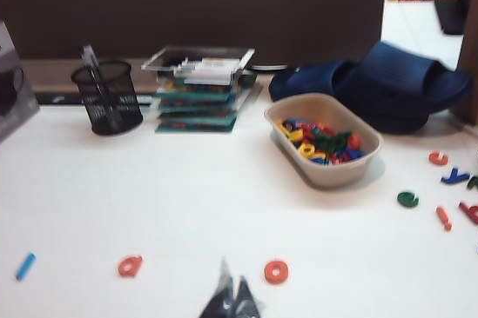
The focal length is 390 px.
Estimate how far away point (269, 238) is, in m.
0.438
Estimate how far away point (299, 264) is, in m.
0.405
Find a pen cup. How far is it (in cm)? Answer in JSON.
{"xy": [108, 96], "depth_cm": 62.2}
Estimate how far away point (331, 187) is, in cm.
49.7
